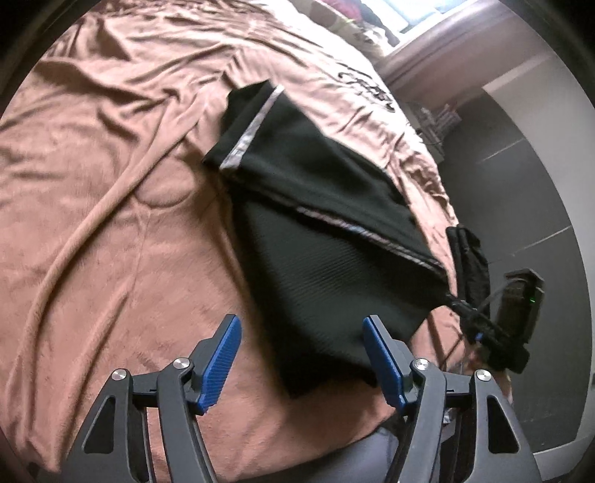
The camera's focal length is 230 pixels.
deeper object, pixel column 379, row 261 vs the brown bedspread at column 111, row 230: Pixel column 379, row 261
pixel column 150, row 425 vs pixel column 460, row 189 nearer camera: Pixel column 150, row 425
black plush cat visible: NO
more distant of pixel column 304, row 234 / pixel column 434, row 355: Pixel column 434, row 355
